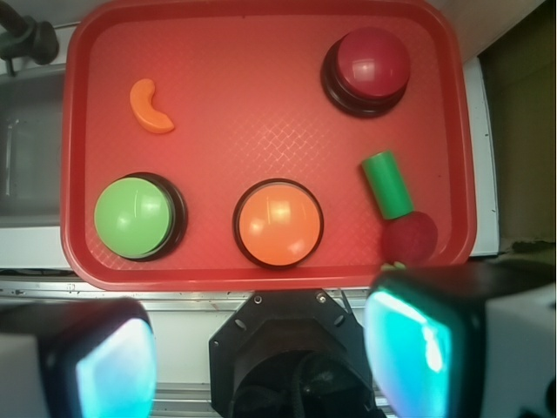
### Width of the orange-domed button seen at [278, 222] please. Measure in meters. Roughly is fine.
~0.09 m

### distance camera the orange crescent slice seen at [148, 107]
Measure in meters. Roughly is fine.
~0.30 m

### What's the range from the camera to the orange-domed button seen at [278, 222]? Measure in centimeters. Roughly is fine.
~27 cm

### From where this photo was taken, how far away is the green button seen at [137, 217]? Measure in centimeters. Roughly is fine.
~27 cm

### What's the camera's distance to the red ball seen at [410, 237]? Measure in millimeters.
~272 mm

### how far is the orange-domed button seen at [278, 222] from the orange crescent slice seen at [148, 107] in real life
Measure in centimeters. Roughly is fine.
~18 cm

